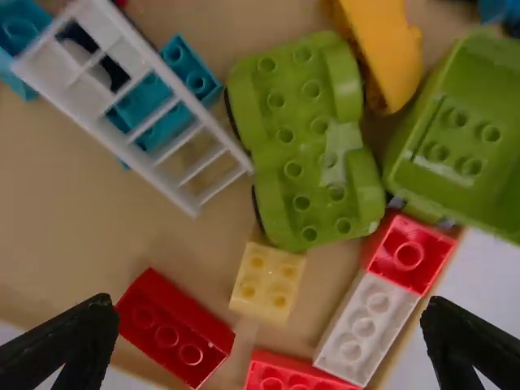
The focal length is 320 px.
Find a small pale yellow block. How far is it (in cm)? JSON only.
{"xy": [268, 281], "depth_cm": 16.7}
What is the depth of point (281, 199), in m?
0.15
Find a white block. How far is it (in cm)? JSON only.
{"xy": [355, 329], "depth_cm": 17.4}
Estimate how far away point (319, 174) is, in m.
0.15
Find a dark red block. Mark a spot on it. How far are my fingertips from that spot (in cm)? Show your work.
Where the fingertips would meet: at (268, 313), depth ≈ 9.5 cm
Dark red block: at (175, 329), depth ≈ 17.2 cm
Forward = object depth - fingertip depth = 17.2 - 9.5 = 7.7 cm
Right of the fingertips ≈ -5.0 cm
Down from the fingertips ≈ 3.7 cm
Distance = √(forward² + right² + down²) = √(7.7² + (-5.0)² + 3.7²) = 9.9 cm
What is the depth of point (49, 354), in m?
0.07
